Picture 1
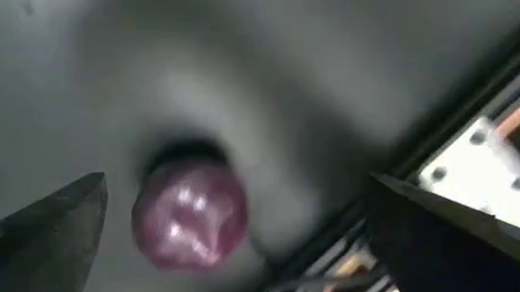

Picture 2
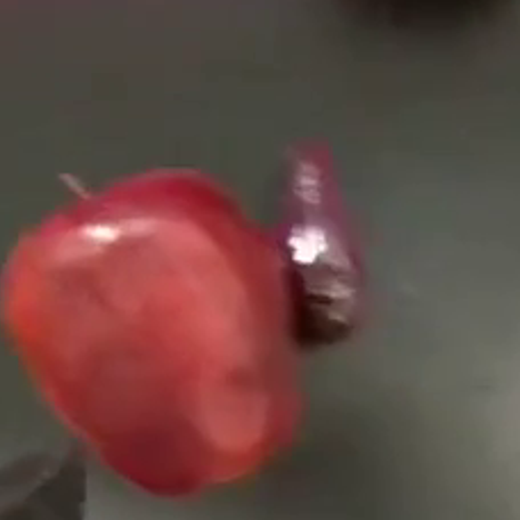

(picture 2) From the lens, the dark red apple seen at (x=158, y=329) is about 15.5 centimetres away.
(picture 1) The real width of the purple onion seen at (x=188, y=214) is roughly 6.2 centimetres.
